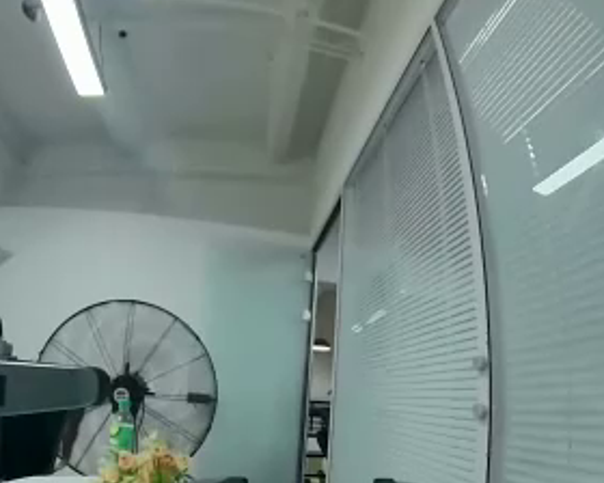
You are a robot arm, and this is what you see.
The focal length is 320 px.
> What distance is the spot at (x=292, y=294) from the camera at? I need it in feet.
The camera is 8.6 ft from the spot at (x=292, y=294).
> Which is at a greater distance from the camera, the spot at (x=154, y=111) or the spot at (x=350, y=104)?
The spot at (x=154, y=111).
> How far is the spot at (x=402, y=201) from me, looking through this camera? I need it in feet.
4.0 ft, roughly.
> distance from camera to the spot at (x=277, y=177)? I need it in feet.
10.3 ft, roughly.
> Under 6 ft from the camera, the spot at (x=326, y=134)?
no
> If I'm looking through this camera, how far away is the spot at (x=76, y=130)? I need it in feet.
Maybe 9.5 ft.
